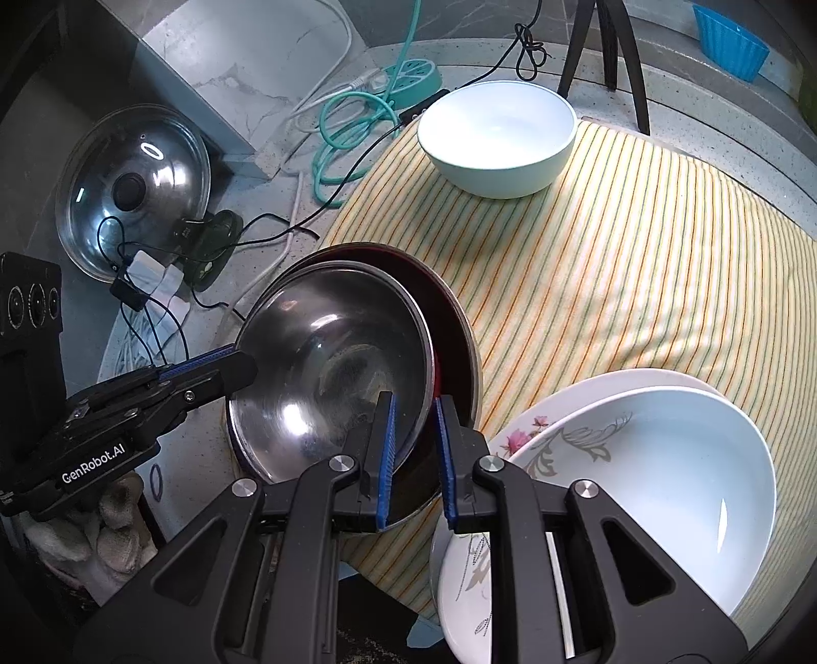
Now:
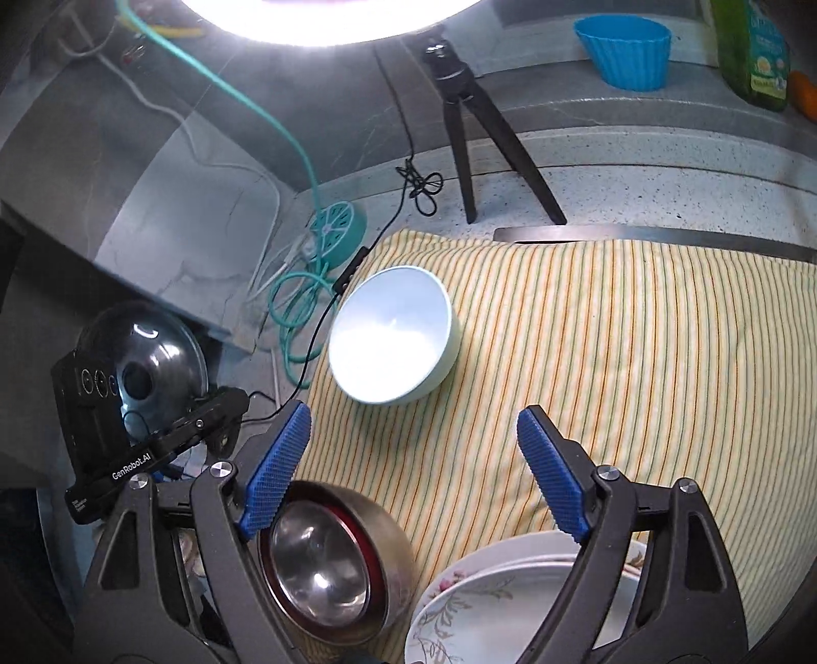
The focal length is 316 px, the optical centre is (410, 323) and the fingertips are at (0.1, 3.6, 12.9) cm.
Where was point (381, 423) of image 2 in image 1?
[448, 225]
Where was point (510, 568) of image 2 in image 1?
[634, 394]
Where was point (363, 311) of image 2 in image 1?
[465, 108]
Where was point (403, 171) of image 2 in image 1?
[519, 32]
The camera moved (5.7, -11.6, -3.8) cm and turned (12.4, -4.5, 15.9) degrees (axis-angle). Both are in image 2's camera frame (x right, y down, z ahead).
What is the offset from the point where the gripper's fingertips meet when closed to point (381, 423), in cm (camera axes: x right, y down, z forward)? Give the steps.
In image 1: (448, 225)
Lens distortion: small
With the camera's turn undone = (448, 225) rotated by (-12.4, 4.5, -15.9) degrees = (453, 285)
Parallax in y = 285 - 423 = -138 px
Pixels from centre = 285 - 323 = -38 px
Depth = (focal length * move down - pixels from centre * move ahead) / parallax = (316 * (-11.6) - (-38) * (-3.8)) / (-138) = (-3665.6 - 144.4) / (-138) = -3810 / (-138) = 27.6 cm
Right of the camera ≈ -2.6 cm
Down from the camera ≈ 9.1 cm
Offset = (right, down, depth) - fingertips = (-2.6, 9.1, 27.6) - (0.1, 3.6, 12.9) = (-2.7, 5.5, 14.7) cm
Would the fingertips close on that exact spot? no
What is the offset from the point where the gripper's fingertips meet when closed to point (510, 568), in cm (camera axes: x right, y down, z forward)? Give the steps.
In image 1: (634, 394)
Lens distortion: too large to triangulate
Depth ≈ 12.8 cm
Right of the camera ≈ 5.5 cm
Down from the camera ≈ 13.5 cm
Offset = (right, down, depth) - fingertips = (5.5, 13.5, 12.8) - (0.1, 3.6, 12.9) = (5.4, 9.9, -0.1) cm
Would the fingertips close on that exact spot? no
